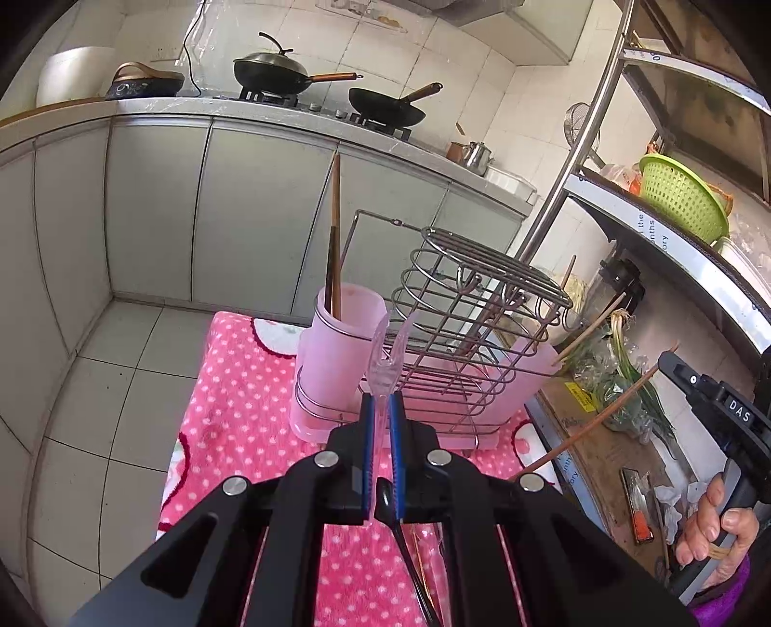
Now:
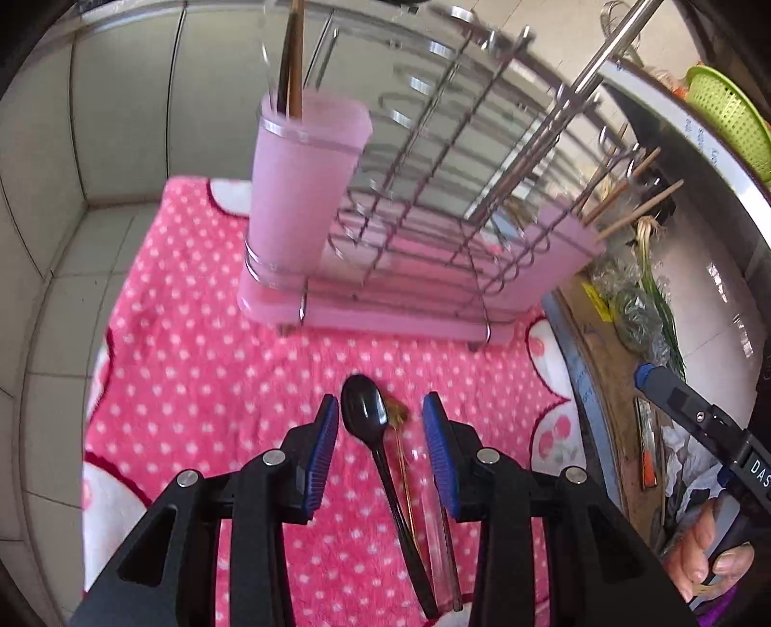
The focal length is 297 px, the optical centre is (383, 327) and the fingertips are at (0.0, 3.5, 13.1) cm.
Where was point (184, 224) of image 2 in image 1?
[237, 358]
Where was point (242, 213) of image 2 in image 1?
[283, 353]
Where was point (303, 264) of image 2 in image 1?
[340, 404]
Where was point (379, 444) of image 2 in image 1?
[397, 526]
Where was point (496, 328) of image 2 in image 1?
[483, 437]
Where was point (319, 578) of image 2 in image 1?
[354, 621]
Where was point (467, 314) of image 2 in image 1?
[459, 430]
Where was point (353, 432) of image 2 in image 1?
[378, 518]
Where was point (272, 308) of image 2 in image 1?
[316, 431]
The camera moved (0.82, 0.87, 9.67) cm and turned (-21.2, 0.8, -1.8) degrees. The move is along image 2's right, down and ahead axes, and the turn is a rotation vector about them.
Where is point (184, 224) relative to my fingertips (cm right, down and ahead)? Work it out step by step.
Match in image 1: (237, 358)
Lens distortion: too large to triangulate
Estimated depth: about 22.9 cm
Right of the camera: about -19.3 cm
Down from the camera: about -9.9 cm
From the fingertips = (right, down, depth) - fingertips = (-19.3, -9.9, 22.9) - (0.0, 3.5, 13.1) = (-19.3, -13.4, 9.8) cm
Would closing now pinch that exact spot? no
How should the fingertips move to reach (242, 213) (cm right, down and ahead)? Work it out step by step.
Match in image 1: (283, 353)
Lens distortion: too large to triangulate
Estimated depth: about 26.7 cm
Right of the camera: about -14.5 cm
Down from the camera: about -11.8 cm
From the fingertips = (right, down, depth) - fingertips = (-14.5, -11.8, 26.7) - (0.0, 3.5, 13.1) = (-14.5, -15.3, 13.6) cm
Would closing now pinch that exact spot? no
